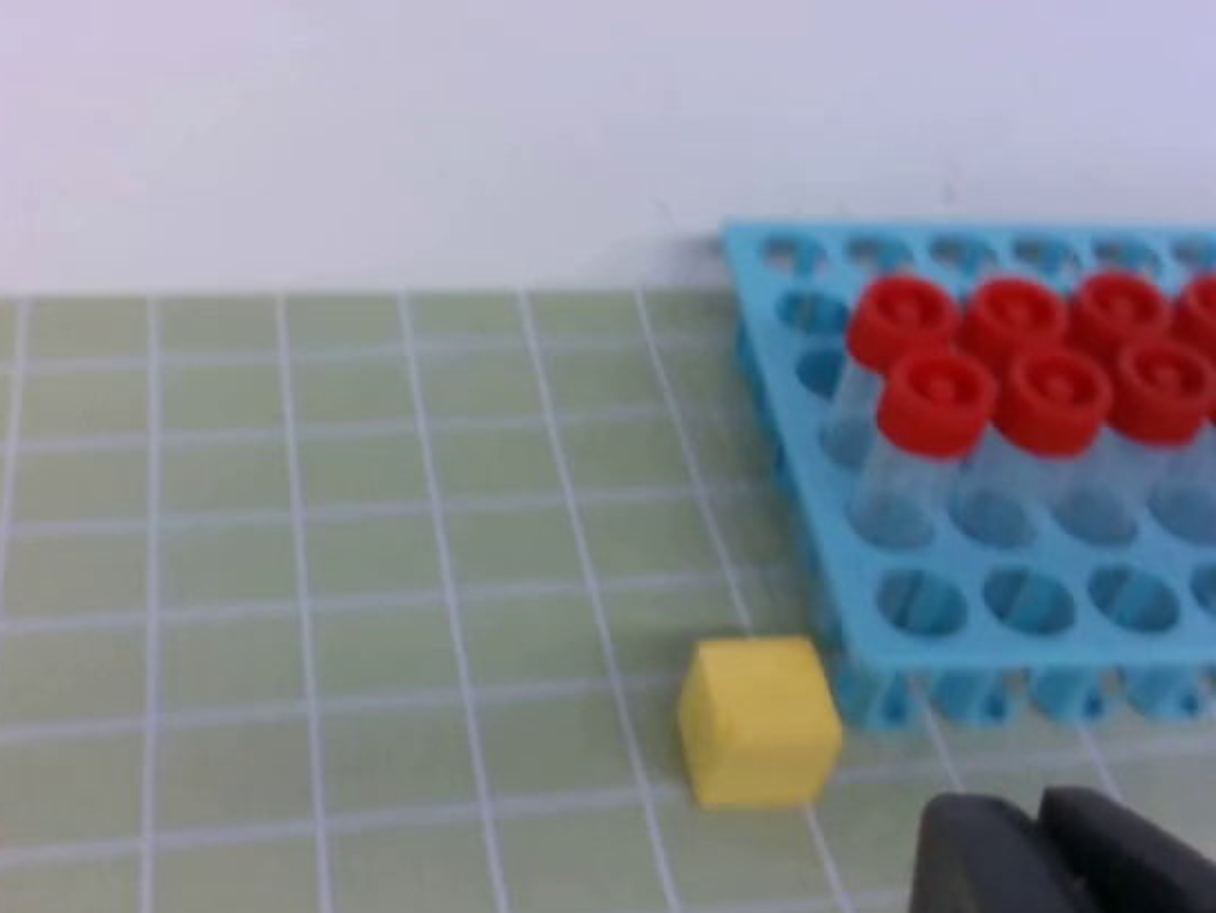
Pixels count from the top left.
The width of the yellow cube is 5.3 cm.
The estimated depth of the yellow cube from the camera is 40.3 cm.
